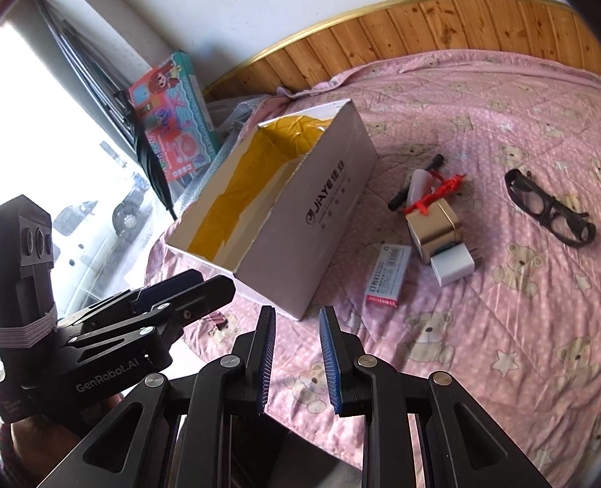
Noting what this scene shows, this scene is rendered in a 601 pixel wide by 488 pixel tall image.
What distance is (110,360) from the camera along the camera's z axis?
0.238 ft

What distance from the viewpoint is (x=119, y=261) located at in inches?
137.36

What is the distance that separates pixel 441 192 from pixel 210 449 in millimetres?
310

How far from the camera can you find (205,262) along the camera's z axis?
0.865 ft

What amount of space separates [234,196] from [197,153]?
20.29 inches

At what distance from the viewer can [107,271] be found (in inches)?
133.93

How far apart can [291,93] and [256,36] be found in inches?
10.26

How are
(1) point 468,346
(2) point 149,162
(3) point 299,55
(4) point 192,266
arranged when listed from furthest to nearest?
1. (2) point 149,162
2. (3) point 299,55
3. (4) point 192,266
4. (1) point 468,346

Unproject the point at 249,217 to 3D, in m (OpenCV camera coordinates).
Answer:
(-0.101, -0.054, 0.494)

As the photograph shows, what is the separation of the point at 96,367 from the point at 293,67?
0.91 m

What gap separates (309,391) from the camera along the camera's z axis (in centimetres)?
23.7

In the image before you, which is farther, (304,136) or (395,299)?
(304,136)

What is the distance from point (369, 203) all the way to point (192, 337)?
1.209 feet

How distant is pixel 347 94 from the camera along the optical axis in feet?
1.98

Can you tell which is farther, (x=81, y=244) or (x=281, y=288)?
(x=81, y=244)

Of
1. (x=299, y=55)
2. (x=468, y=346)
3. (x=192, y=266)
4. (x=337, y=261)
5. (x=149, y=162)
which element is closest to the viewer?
(x=468, y=346)

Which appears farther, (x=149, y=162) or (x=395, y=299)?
(x=149, y=162)

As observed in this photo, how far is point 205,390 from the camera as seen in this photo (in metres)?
0.06

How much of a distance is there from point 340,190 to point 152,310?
0.28 metres

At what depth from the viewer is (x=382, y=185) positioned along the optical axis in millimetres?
365

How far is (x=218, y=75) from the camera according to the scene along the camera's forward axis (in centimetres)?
83.8

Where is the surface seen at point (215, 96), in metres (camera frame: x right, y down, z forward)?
(-0.383, -0.678, 0.953)

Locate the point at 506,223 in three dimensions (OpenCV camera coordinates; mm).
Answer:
(246, -26, 223)
